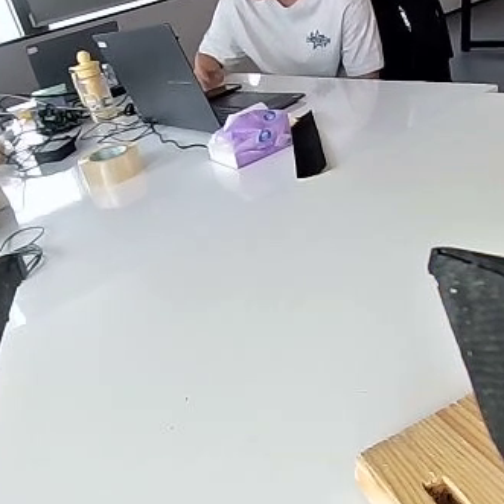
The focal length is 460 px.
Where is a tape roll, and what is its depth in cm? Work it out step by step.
Position in the image: (110, 165)
Edges: (82, 178), (138, 152)
Size in pixels = sqrt((138 - 82)^2 + (178 - 152)^2) = 62 px
Physical size ≈ 11.3 cm
Distance from the camera = focal length * physical size / size in pixels = 460 * 11.3 / 62 = 83.8 cm
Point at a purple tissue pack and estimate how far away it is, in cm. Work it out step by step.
Position in the image: (255, 133)
Edges: (209, 153), (288, 118)
Size in pixels = sqrt((288 - 209)^2 + (153 - 118)^2) = 86 px
Physical size ≈ 14.3 cm
Distance from the camera = focal length * physical size / size in pixels = 460 * 14.3 / 86 = 76.5 cm
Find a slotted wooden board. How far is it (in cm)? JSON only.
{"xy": [448, 454], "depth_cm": 25.9}
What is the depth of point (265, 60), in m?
1.247
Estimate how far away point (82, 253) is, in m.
0.645
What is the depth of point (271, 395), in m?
0.360
